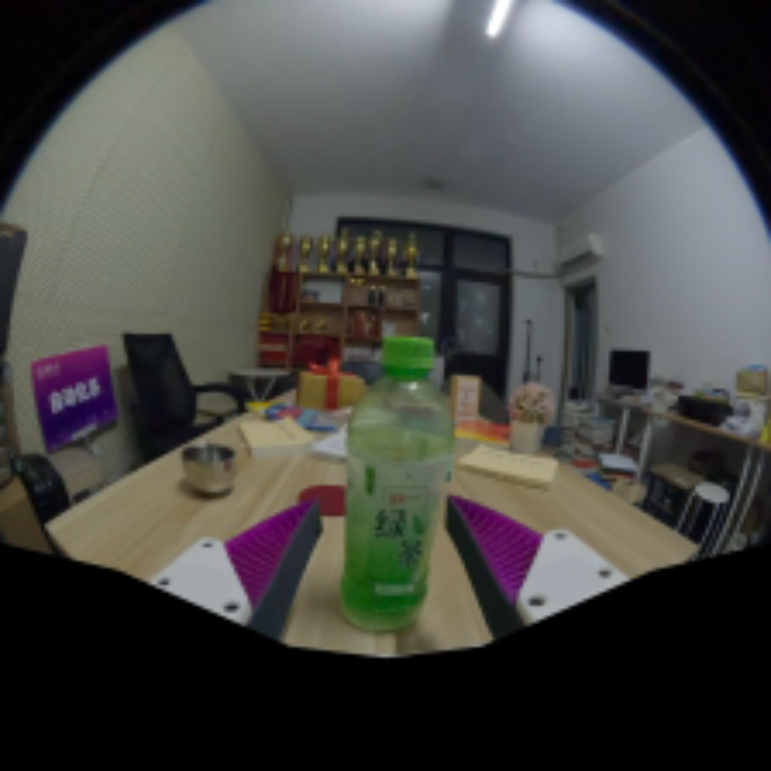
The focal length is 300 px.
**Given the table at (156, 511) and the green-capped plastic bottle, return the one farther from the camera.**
The table.

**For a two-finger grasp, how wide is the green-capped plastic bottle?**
0.044 metres.

